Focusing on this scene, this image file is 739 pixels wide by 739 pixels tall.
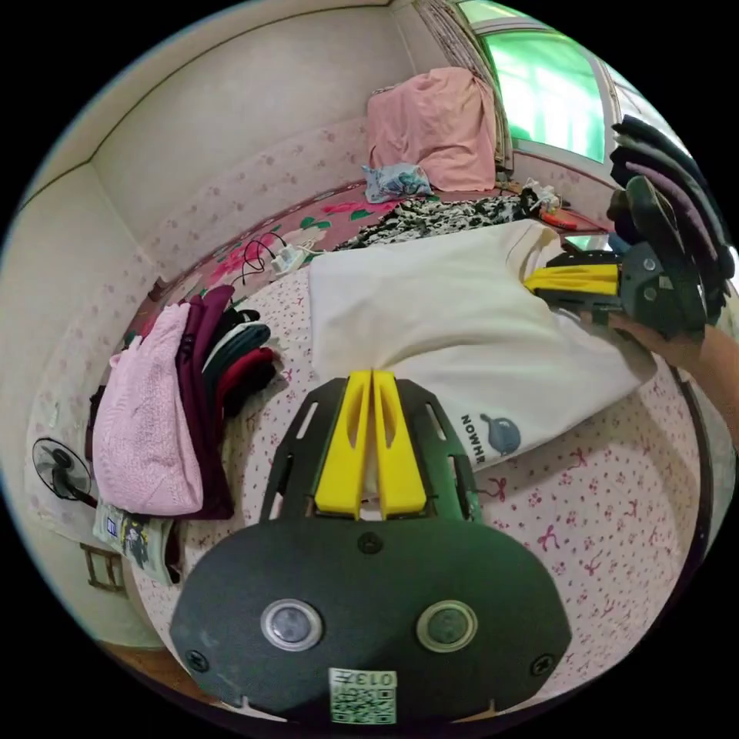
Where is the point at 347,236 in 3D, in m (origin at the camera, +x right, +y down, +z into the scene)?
(-0.101, -0.550, 0.761)

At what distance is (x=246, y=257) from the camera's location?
1.018 m

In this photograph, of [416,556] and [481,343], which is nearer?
[416,556]

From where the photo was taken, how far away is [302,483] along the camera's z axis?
0.212 ft

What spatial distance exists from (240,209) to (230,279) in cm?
119.3

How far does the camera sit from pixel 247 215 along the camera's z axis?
1.438m

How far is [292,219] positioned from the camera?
1.186m

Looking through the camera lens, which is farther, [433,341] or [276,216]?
[276,216]

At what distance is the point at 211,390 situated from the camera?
265 millimetres

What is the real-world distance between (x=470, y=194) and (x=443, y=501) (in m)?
1.287

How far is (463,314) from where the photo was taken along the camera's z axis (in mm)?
158

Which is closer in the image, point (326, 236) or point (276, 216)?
point (326, 236)

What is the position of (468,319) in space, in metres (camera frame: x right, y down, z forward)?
(0.074, -0.043, 0.155)

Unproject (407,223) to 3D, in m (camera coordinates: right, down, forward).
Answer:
(0.118, -0.514, 0.629)

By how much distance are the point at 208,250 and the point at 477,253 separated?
242.5 centimetres

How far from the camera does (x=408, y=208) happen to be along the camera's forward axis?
2.205 ft

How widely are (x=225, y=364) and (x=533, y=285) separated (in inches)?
15.98

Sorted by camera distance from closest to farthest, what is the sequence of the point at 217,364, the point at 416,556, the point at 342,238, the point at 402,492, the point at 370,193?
the point at 416,556, the point at 402,492, the point at 217,364, the point at 342,238, the point at 370,193

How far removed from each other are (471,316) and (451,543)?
0.505ft

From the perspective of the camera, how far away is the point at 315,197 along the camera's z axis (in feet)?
4.703

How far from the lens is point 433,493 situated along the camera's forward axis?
0.063 metres

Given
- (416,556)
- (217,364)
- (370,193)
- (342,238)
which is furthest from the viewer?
(370,193)

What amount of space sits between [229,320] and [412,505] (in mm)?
373
